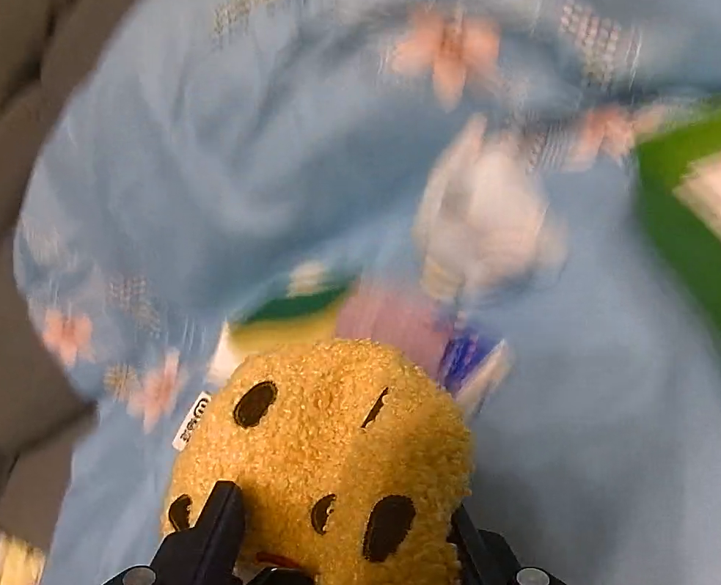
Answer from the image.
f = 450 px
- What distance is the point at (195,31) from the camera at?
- 39.5 cm.
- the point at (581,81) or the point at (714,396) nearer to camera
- The point at (714,396).
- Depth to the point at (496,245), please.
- 25.8 cm.
